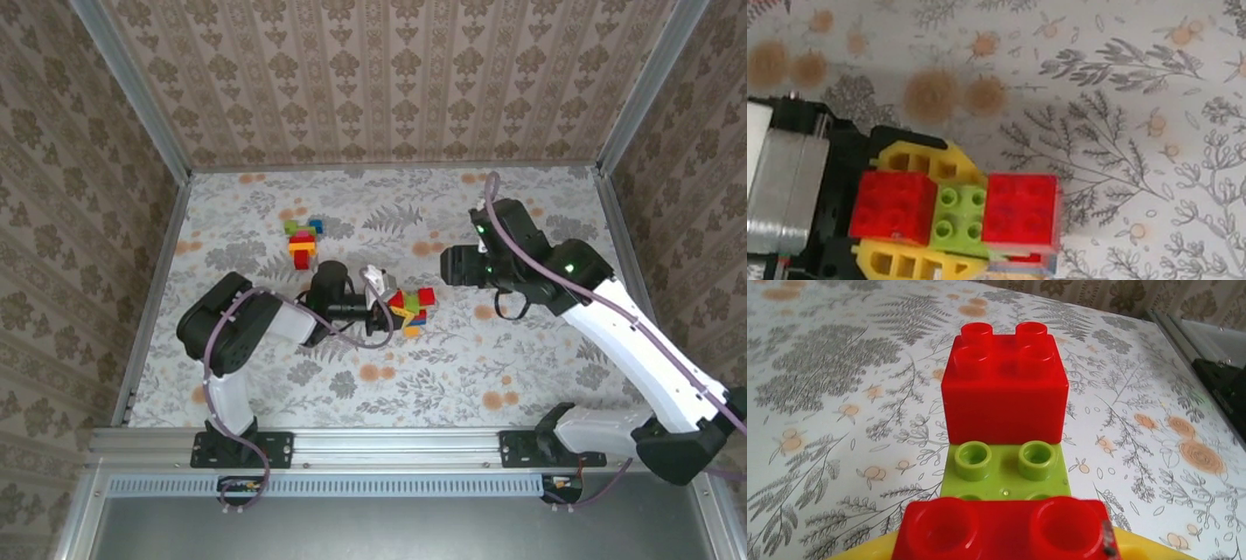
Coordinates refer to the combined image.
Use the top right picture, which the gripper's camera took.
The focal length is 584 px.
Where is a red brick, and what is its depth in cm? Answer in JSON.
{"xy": [893, 207], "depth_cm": 26.8}
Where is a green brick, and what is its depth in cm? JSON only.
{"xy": [963, 216], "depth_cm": 28.0}
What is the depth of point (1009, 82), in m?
0.405
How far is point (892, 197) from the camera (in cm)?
27.1
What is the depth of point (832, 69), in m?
0.442
